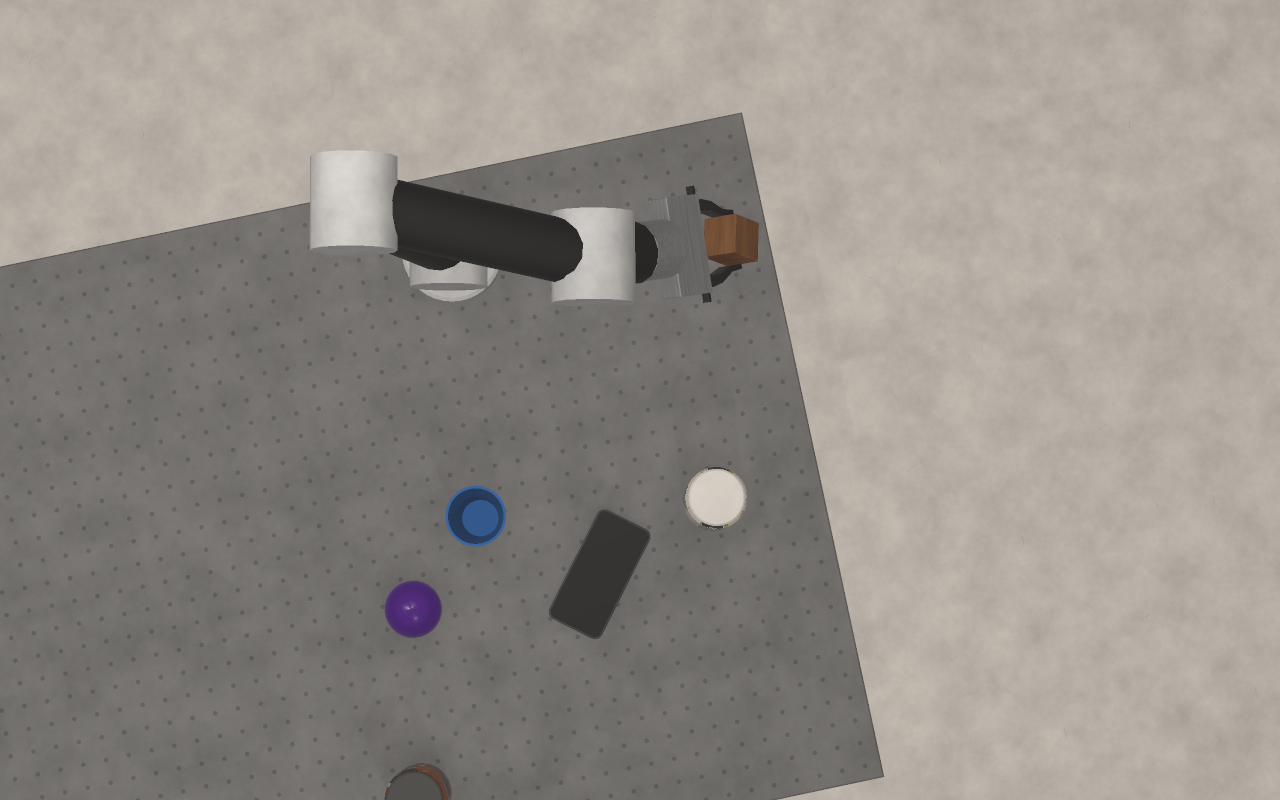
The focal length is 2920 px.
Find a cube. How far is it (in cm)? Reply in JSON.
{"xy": [731, 239], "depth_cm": 326.1}
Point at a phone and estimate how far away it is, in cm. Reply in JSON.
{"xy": [599, 574], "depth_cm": 339.4}
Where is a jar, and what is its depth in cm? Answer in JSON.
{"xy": [715, 498], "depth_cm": 325.6}
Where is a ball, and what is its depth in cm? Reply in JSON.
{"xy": [413, 609], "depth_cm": 333.2}
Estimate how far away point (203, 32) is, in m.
4.169
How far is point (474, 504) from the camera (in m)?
3.403
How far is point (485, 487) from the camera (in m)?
3.303
